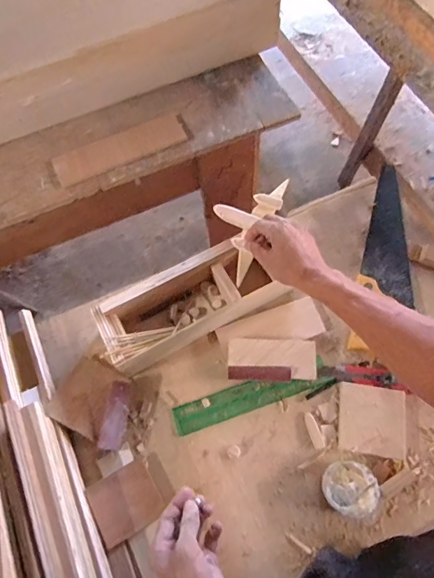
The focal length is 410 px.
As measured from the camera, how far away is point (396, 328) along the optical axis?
0.45 meters

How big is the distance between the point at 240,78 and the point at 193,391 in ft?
2.30

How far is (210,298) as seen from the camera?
68.1cm

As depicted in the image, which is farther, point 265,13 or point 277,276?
point 265,13

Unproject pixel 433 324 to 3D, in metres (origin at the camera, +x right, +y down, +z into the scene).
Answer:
(0.231, 0.038, 0.434)

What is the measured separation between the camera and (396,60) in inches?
46.63

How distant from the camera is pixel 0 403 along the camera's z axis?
600 mm

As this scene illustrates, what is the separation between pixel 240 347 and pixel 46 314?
1.06 metres

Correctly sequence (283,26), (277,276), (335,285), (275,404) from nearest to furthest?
(335,285) → (277,276) → (275,404) → (283,26)

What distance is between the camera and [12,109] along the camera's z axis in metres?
0.82

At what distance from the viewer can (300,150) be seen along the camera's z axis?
66.23 inches

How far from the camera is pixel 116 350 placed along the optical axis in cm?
58.7

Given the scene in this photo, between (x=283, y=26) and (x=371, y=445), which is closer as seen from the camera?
(x=371, y=445)

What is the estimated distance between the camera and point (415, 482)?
57.4 cm

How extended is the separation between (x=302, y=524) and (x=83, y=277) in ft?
3.99

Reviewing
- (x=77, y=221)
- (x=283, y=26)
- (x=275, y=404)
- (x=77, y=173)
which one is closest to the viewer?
(x=275, y=404)

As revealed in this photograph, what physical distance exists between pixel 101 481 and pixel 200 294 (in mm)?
313

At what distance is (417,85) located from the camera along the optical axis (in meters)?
1.16

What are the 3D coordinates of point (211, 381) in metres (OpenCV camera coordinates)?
(-0.009, 0.145, 0.639)

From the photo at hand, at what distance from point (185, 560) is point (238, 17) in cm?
99.8

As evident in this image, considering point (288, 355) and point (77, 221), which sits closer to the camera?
point (288, 355)

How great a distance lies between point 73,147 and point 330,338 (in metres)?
0.64

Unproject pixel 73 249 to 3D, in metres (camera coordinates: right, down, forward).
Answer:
(-0.538, -0.148, 1.529)
